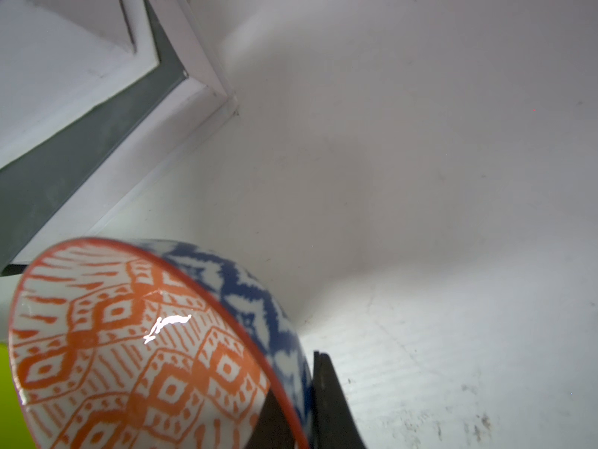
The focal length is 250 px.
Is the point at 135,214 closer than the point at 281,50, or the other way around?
the point at 281,50

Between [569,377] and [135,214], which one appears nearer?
[569,377]

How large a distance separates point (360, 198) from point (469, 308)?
0.217 ft

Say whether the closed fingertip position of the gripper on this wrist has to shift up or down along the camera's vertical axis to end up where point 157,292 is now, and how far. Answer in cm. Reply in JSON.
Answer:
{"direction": "up", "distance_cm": 2.4}

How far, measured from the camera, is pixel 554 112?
9.6 centimetres

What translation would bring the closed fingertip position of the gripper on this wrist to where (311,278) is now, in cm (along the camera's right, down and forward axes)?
(0.6, -2.4, 3.5)

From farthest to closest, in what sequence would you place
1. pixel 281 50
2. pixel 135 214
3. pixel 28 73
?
pixel 135 214 > pixel 281 50 > pixel 28 73

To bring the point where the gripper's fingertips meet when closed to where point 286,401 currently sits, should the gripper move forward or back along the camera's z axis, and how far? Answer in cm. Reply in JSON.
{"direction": "back", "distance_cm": 3.7}

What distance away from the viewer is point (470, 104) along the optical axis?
0.338 feet

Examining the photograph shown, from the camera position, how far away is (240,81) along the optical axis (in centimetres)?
12.9

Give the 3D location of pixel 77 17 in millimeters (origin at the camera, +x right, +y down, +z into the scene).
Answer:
(-66, -58, 75)

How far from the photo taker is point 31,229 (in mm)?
133

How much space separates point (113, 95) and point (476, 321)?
17.9 cm

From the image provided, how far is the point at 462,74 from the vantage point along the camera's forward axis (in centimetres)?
10.3

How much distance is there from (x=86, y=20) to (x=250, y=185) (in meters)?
0.080

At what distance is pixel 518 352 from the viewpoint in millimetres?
108

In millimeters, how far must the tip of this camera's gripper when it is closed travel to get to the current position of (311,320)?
39

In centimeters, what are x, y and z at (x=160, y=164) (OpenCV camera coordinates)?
(-7.9, -3.2, 14.4)

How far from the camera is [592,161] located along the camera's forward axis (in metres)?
0.094

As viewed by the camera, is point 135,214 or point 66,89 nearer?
point 66,89

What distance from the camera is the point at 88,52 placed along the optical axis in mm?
87

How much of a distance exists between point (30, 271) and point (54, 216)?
0.063 m

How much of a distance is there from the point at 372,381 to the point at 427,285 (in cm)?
5.4

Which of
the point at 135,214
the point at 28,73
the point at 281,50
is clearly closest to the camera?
the point at 28,73

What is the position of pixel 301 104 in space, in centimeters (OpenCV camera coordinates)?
(0.1, -5.4, 12.2)

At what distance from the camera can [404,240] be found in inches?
4.56

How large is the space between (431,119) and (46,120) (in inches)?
6.68
